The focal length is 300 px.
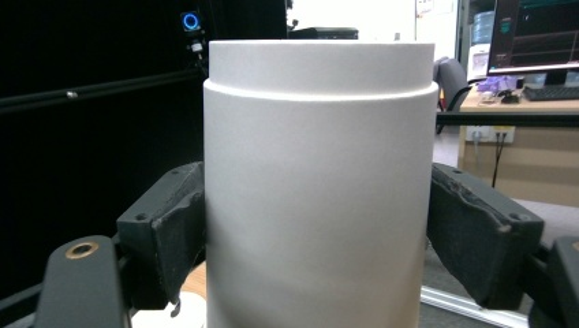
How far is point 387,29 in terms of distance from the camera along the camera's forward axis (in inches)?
163.65

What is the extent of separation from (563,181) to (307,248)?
158.9 centimetres

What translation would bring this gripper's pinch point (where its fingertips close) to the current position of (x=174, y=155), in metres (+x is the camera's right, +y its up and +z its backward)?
(-0.492, 0.044, -1.142)

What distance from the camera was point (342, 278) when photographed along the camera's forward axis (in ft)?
0.234

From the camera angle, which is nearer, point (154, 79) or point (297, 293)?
point (297, 293)

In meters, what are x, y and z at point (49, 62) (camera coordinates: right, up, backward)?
(-0.698, 0.298, -0.862)

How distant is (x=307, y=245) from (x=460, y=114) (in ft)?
3.537

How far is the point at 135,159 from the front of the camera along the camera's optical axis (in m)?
1.110

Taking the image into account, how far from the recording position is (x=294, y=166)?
6.4 centimetres

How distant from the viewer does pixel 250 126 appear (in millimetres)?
66

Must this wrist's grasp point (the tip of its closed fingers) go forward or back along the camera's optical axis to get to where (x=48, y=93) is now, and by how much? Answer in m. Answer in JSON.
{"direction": "forward", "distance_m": 0.742}

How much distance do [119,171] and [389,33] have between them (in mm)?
4167

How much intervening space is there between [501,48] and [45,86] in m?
1.806

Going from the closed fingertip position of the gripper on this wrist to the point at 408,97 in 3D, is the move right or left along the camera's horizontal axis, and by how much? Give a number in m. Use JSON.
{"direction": "right", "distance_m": 0.018}

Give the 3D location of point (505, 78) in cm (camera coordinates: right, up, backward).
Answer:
(106.5, 41.8, -144.1)

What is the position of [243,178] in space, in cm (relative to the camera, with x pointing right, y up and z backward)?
(-1.0, -0.3, -7.0)

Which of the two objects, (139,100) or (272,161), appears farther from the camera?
(139,100)

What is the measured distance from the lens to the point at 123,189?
1078 millimetres

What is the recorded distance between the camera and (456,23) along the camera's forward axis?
384.8cm

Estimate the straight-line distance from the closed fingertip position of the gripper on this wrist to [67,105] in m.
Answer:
1.060

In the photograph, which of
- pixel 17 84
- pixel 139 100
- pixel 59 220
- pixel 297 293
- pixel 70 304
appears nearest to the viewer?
pixel 70 304

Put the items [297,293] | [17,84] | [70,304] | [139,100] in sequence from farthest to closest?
[139,100] > [17,84] > [297,293] > [70,304]

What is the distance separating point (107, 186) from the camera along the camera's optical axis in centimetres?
102.6

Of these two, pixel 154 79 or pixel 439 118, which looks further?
pixel 154 79

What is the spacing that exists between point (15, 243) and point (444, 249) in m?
1.107

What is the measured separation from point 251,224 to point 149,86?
47.49 inches

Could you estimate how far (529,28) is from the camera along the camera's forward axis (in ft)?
4.317
